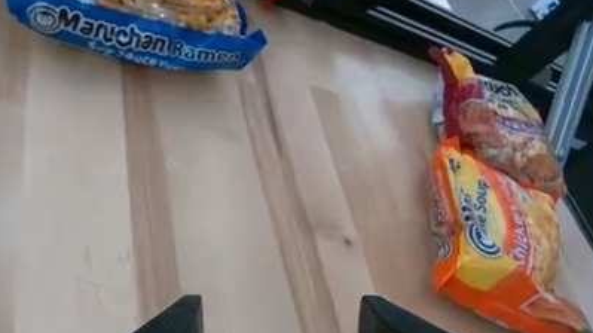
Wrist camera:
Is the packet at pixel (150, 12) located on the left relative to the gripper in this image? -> yep
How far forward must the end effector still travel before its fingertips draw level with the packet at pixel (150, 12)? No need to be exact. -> 15 cm
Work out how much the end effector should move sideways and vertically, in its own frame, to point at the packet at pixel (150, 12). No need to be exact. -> left 5 cm, then up 8 cm
